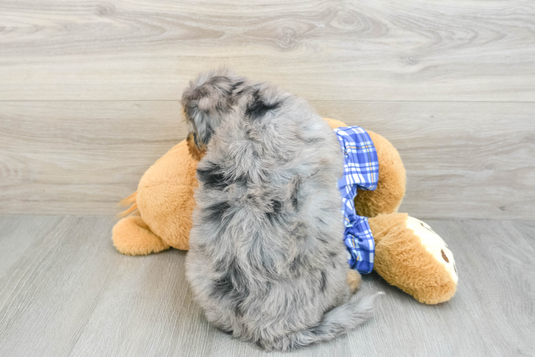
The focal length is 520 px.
Relative to the stuffed animal @ (x=388, y=228), the point at (x=14, y=250) is further back by 103 mm.
The vector from the gray merle puppy @ (x=267, y=216) to the stuffed animal @ (x=388, y=228) has a length of 198 mm.
Seen from the camera, of the gray merle puppy @ (x=267, y=216) and the point at (x=160, y=254) the further one is the point at (x=160, y=254).
The distance separating the point at (x=160, y=254) and the point at (x=196, y=61) is roughly 280 mm.
Measured from the camera, the point at (x=379, y=30) is 717 mm away.
